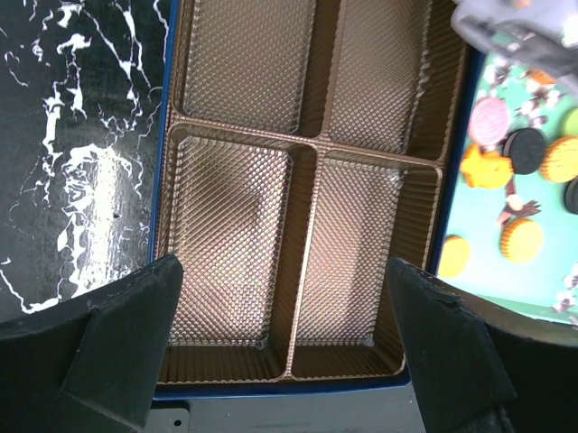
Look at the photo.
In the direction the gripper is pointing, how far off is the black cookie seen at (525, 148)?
19.6 centimetres
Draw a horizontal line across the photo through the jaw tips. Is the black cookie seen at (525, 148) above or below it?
above
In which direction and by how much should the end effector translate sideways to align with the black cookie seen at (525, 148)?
23.2 centimetres to the right
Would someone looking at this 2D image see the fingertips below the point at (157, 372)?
no
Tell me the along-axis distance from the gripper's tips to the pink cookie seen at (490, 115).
21.2 centimetres
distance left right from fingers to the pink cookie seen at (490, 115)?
19.2 centimetres to the right
